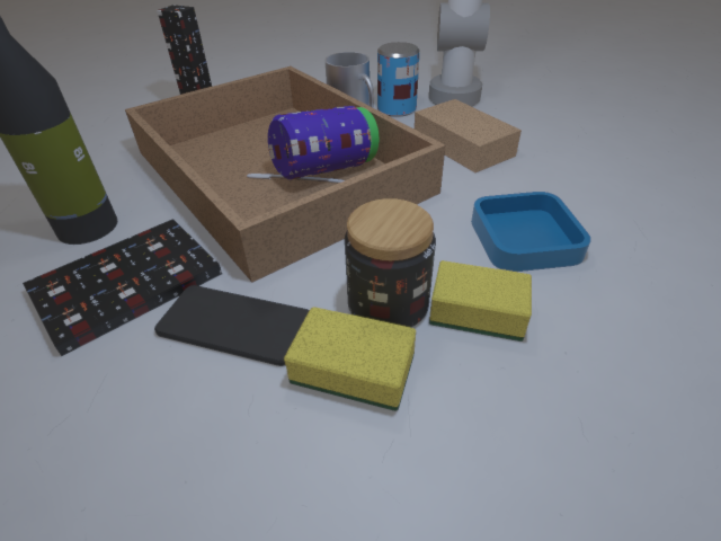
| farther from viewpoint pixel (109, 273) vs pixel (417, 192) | pixel (417, 192) |
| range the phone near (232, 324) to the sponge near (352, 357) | 145 mm |
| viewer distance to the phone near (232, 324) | 488 mm |
